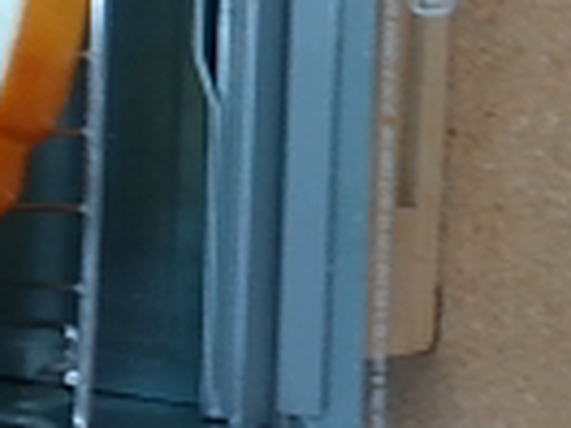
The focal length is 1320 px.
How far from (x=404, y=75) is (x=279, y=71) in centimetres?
3.3

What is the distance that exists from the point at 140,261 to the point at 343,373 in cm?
7.0

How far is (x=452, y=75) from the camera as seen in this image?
0.400 meters

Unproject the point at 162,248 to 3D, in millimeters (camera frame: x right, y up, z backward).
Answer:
(-34, -9, -371)

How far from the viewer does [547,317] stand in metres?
0.380

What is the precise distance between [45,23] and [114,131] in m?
0.079

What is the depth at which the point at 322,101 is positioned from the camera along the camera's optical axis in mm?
343

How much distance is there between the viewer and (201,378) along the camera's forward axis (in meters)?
0.359

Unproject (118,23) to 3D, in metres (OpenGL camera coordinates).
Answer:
(-0.046, 0.053, -0.370)

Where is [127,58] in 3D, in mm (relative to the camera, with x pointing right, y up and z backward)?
(-44, 43, -368)

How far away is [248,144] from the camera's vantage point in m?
0.342

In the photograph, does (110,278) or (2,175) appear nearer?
(2,175)

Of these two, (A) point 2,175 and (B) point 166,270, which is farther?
(B) point 166,270

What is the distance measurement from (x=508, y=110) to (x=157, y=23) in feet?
0.350

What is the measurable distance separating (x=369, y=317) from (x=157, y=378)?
69mm

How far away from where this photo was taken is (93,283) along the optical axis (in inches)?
12.14

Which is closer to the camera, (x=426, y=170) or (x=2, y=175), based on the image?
(x=2, y=175)

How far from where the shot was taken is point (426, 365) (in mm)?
406

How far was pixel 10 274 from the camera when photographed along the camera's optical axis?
40.2 cm

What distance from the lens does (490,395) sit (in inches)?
15.43
